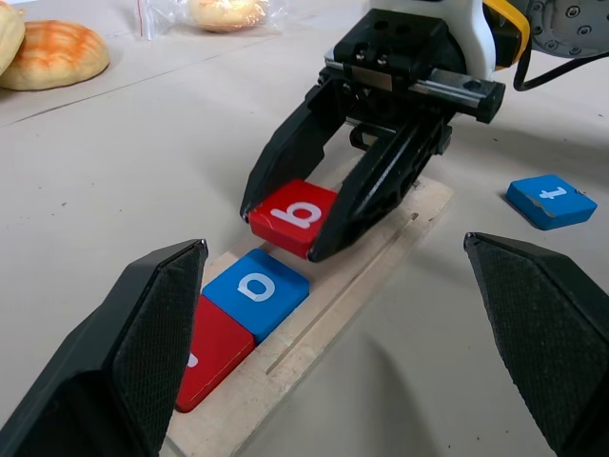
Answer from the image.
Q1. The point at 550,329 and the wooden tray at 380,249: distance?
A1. 9.9 centimetres

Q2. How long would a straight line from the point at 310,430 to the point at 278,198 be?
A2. 8.5 centimetres

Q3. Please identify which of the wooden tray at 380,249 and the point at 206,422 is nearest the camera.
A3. The point at 206,422

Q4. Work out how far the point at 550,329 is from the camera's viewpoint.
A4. 6.9 centimetres

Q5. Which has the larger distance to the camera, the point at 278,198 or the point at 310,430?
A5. The point at 278,198

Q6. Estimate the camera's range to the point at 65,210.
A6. 18.2 centimetres

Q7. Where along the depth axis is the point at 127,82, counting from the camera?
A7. 30.8 centimetres

